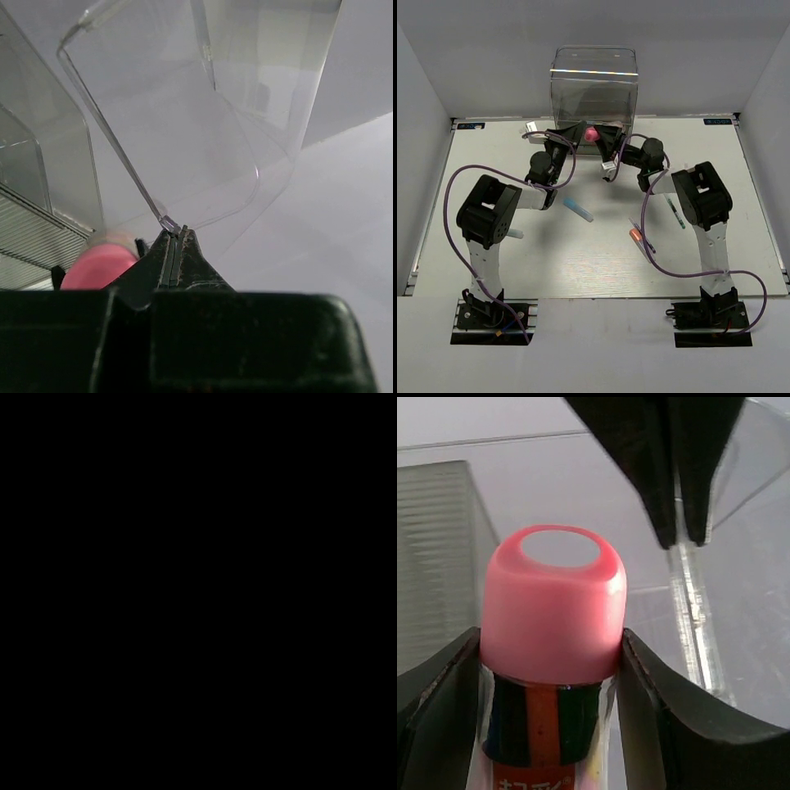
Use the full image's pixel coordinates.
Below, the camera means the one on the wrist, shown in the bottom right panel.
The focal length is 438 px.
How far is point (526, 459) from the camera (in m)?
0.47
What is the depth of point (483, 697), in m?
0.13
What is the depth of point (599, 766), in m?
0.13
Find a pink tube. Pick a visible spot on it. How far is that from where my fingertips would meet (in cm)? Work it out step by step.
Where the fingertips would meet: pixel (548, 636), depth ≈ 14.9 cm
Pink tube: pixel (554, 604), depth ≈ 10.8 cm
Ahead = object depth − fingertip depth = 10.8 − 14.9 = -4.1 cm
Right of the fingertips ≈ 0.3 cm
Down from the fingertips ≈ -1.3 cm
Straight-line distance = √(ahead² + right² + down²) = √((-4.1)² + 0.3² + (-1.3)²) = 4.3 cm
